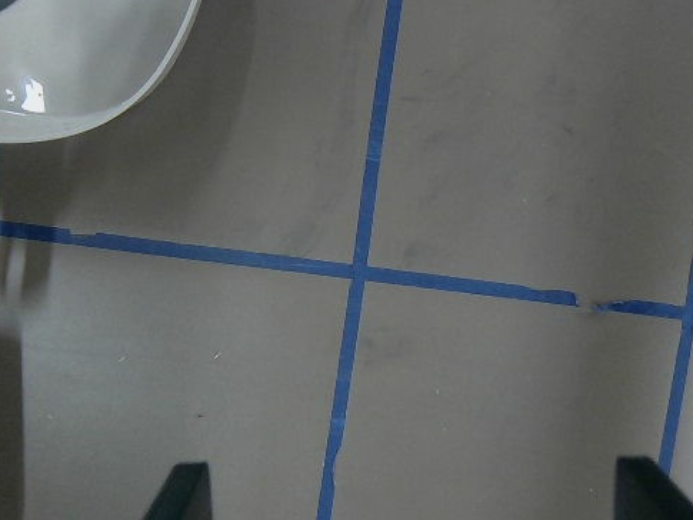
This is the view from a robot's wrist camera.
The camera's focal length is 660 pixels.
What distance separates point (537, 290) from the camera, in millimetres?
Maybe 451 mm.
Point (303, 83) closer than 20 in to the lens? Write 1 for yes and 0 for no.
1
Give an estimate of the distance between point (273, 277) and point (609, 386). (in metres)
Roughly 0.246 m.
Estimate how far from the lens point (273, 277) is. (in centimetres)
That's 44.2 cm.
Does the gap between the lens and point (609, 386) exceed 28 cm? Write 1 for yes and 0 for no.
1
